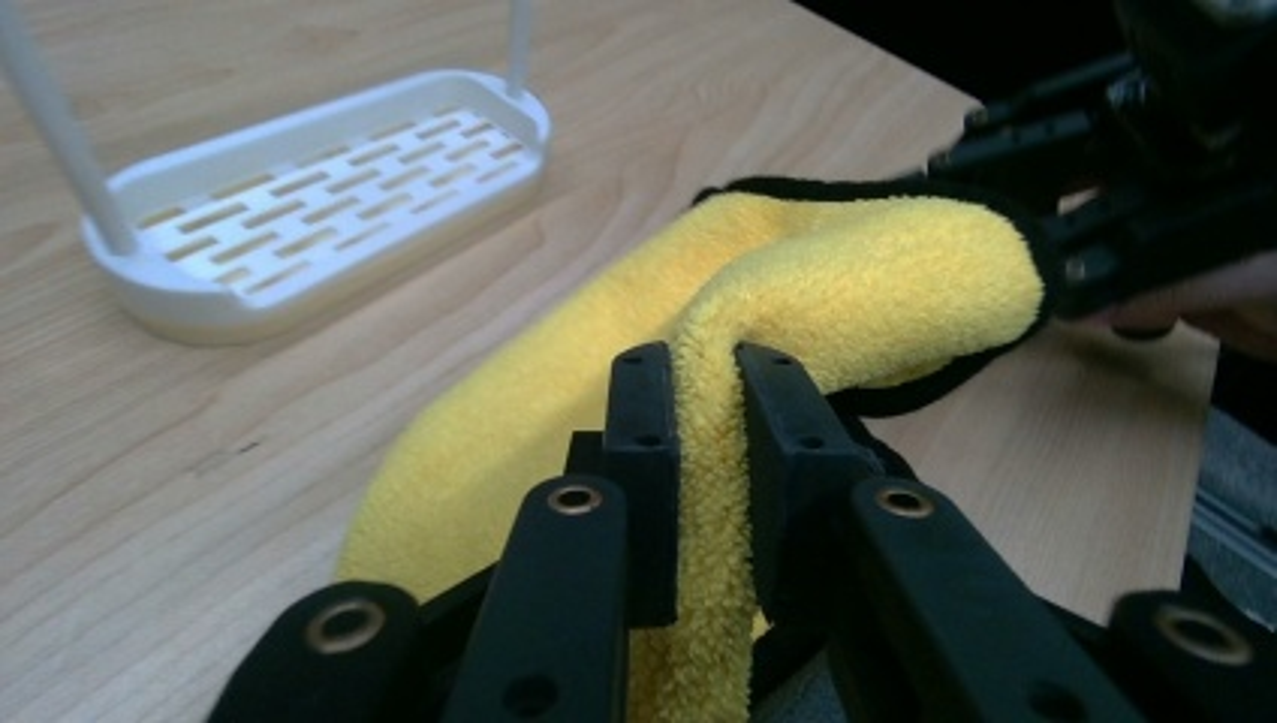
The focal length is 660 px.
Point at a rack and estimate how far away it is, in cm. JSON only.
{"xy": [302, 194], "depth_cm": 23.4}
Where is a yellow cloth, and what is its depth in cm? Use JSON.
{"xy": [844, 272], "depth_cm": 11.9}
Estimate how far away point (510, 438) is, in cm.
16.9
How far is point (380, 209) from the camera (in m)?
0.237
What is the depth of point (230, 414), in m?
0.190
